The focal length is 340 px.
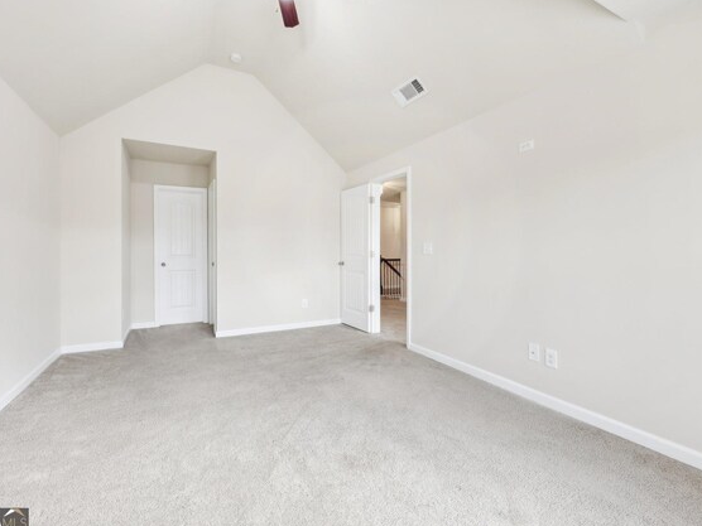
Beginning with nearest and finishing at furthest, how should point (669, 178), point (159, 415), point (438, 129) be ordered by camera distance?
point (669, 178) → point (159, 415) → point (438, 129)

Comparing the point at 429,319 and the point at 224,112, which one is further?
the point at 224,112

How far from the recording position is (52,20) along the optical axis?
2.29 meters

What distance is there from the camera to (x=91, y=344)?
3.87 m

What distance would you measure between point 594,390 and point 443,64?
268 centimetres

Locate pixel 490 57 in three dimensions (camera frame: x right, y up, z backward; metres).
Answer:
(1.04, 1.53, -2.57)

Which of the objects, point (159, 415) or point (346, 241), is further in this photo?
point (346, 241)

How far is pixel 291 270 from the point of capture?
16.4ft

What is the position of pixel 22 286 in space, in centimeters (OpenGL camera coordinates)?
(-262, -19, -275)

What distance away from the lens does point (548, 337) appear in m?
2.52

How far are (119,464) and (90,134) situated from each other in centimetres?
365

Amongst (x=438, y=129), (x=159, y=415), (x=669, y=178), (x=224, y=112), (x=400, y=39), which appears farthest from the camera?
(x=224, y=112)

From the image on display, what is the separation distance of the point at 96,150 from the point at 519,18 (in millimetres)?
4278

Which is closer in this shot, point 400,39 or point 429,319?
point 400,39

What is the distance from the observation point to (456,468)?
68.8 inches

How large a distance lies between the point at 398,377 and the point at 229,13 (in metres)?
3.84

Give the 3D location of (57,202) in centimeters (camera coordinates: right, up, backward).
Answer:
(-308, 63, -363)

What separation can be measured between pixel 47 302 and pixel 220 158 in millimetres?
2422

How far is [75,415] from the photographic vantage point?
92.1 inches

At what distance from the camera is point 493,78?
270 cm

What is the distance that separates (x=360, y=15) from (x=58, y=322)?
14.0ft

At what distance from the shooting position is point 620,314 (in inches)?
83.3

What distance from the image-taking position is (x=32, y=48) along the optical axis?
7.79ft
